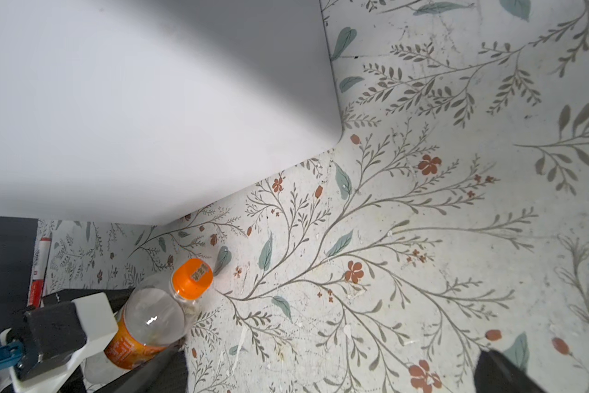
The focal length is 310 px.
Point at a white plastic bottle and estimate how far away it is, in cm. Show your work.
Pixel: (158, 314)
Edge pixels: (124, 305), (173, 341)
Size in pixels = √((173 − 124)² + (341 − 305)²) = 61 px
True size ≈ 5.3 cm
Distance from the camera = focal length × true size / size in pixels = 310 × 5.3 / 61 = 26.9 cm
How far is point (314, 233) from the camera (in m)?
0.26
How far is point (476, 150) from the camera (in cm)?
19.8
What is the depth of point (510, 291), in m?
0.17
